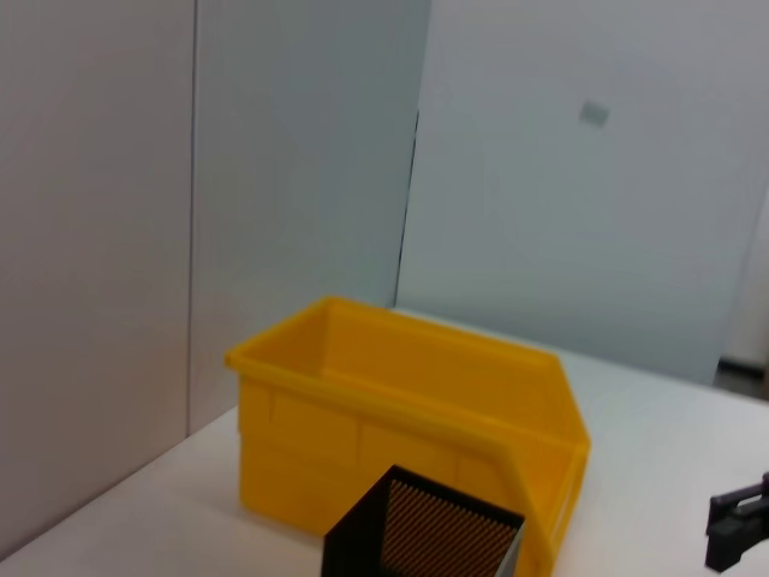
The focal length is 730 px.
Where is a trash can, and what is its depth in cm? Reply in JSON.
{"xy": [397, 421], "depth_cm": 42.0}
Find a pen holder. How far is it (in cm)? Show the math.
Pixel: (421, 541)
Opposite edges: (339, 521), (524, 521)
Size in the image = 524 - 339 = 185 px
Actual size ~ 9.0 cm
Depth = focal length * actual size / size in the image = 730 * 9.0 / 185 = 35.5 cm
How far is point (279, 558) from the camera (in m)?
0.465
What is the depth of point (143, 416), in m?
0.532
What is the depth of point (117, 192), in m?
0.459
